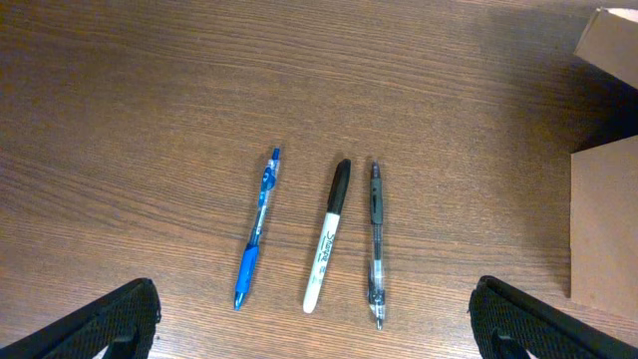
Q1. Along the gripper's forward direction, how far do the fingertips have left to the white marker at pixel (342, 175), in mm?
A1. 190 mm

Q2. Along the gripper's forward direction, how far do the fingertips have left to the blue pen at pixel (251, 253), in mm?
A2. 150 mm

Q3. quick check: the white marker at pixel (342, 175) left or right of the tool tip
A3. Right

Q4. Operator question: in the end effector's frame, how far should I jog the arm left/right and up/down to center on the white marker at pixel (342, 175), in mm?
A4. Right 20 mm, down 51 mm

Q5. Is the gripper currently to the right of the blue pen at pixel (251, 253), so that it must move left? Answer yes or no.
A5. Yes

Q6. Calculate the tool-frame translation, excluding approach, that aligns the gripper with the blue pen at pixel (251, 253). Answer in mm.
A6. Left 58 mm, down 106 mm

